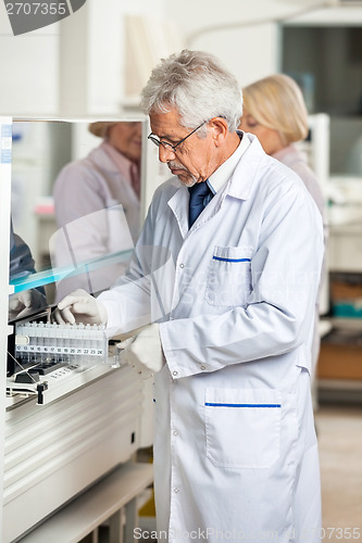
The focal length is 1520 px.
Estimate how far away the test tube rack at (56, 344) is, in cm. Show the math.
Opposite edges: (15, 342), (108, 345)
True span ≈ 23.2 cm
Span in the image = √((108 − 15)² + (345 − 342)²) = 93 px
Distance = focal length × true span ÷ span in the image = 1520 × 23.2 ÷ 93 = 379.2 cm
